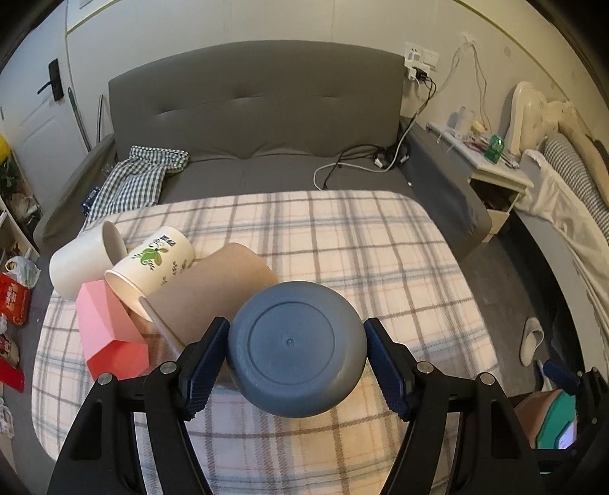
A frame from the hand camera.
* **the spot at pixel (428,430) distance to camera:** 4 cm.
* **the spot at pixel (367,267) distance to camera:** 26 cm.
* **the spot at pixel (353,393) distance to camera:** 17 cm.
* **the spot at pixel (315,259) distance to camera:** 26 cm.
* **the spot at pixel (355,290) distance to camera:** 24 cm.
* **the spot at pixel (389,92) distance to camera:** 64 cm.
